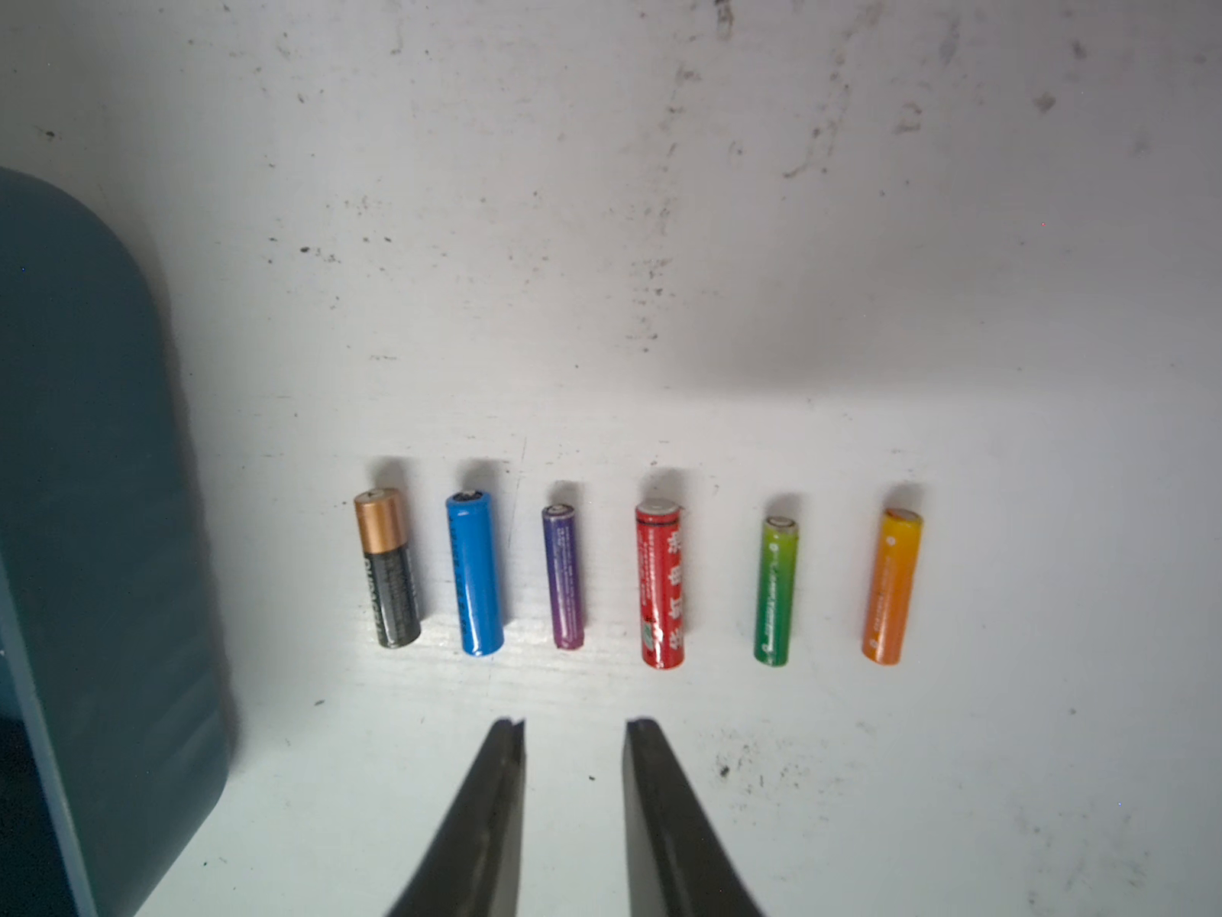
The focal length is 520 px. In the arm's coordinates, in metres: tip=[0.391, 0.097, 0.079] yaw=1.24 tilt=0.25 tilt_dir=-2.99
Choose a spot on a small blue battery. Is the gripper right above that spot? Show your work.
Small blue battery: pixel (471, 529)
Going straight down, the gripper lands at: (590, 568)
Gap right in the picture: about -0.035 m
Gap up in the picture: about 0.015 m
Picture right, in the arm's axes = (cos(yaw), sin(yaw)) = (cos(1.24), sin(1.24)) = (0.325, 0.946)
Picture up, in the arm's axes = (-sin(yaw), cos(yaw)) = (-0.946, 0.325)
Move = gap right * picture right + gap up * picture up = -0.035 * (0.325, 0.946) + 0.015 * (-0.946, 0.325) = (-0.026, -0.028) m
New position = tip + move = (0.391, 0.097) + (-0.026, -0.028) = (0.365, 0.069) m
Distance to move = sqrt((-0.026)^2 + (-0.028)^2) = 0.038 m
Lined up (within 0.02 m)? 0.038 >= 0.02, so no
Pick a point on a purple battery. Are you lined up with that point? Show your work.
Purple battery: pixel (557, 517)
Going straight down, the gripper lands at: (590, 568)
Gap right in the picture: about -0.009 m
Gap up in the picture: about 0.018 m
Picture right, in the arm's axes = (cos(yaw), sin(yaw)) = (cos(1.24), sin(1.24)) = (0.325, 0.946)
Picture up, in the arm's axes = (-sin(yaw), cos(yaw)) = (-0.946, 0.325)
Move = gap right * picture right + gap up * picture up = -0.009 * (0.325, 0.946) + 0.018 * (-0.946, 0.325) = (-0.020, -0.003) m
New position = tip + move = (0.391, 0.097) + (-0.020, -0.003) = (0.371, 0.094) m
Distance to move = sqrt((-0.020)^2 + (-0.003)^2) = 0.02022 m
Lined up (within 0.02 m)? 0.02022 >= 0.02, so no
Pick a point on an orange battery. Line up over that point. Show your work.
Orange battery: pixel (899, 539)
Going straight down, the gripper lands at: (590, 568)
Gap right in the picture: about 0.087 m
Gap up in the picture: about 0.017 m
Picture right, in the arm's axes = (cos(yaw), sin(yaw)) = (cos(1.24), sin(1.24)) = (0.325, 0.946)
Picture up, in the arm's axes = (-sin(yaw), cos(yaw)) = (-0.946, 0.325)
Move = gap right * picture right + gap up * picture up = 0.087 * (0.325, 0.946) + 0.017 * (-0.946, 0.325) = (0.012, 0.088) m
New position = tip + move = (0.391, 0.097) + (0.012, 0.088) = (0.403, 0.185) m
Distance to move = sqrt(0.012^2 + 0.088^2) = 0.089 m
Lined up to begin with (within 0.02 m)? 0.089 >= 0.02, so no
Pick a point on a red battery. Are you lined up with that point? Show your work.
Red battery: pixel (660, 536)
Going straight down, the gripper lands at: (590, 568)
Gap right in the picture: about 0.021 m
Gap up in the picture: about 0.016 m
Picture right, in the arm's axes = (cos(yaw), sin(yaw)) = (cos(1.24), sin(1.24)) = (0.325, 0.946)
Picture up, in the arm's axes = (-sin(yaw), cos(yaw)) = (-0.946, 0.325)
Move = gap right * picture right + gap up * picture up = 0.021 * (0.325, 0.946) + 0.016 * (-0.946, 0.325) = (-0.008, 0.025) m
New position = tip + move = (0.391, 0.097) + (-0.008, 0.025) = (0.383, 0.122) m
Distance to move = sqrt((-0.008)^2 + 0.025^2) = 0.026 m
Lined up (within 0.02 m)? 0.026 >= 0.02, so no
